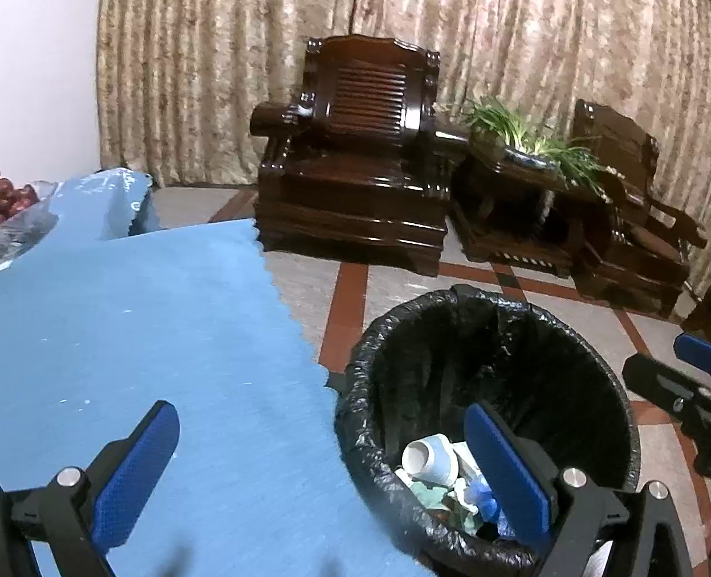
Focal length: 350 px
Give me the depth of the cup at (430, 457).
1.4 ft
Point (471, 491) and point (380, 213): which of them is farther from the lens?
Point (380, 213)
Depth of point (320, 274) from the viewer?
4.5 ft
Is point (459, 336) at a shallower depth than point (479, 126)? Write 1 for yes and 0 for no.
1
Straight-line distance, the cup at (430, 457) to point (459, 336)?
0.5 ft
